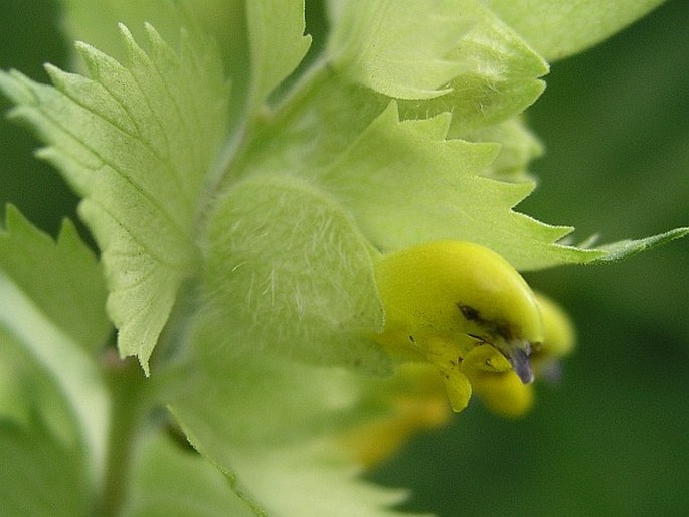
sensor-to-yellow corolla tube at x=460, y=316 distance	3.3 in.
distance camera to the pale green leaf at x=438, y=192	3.4 in.
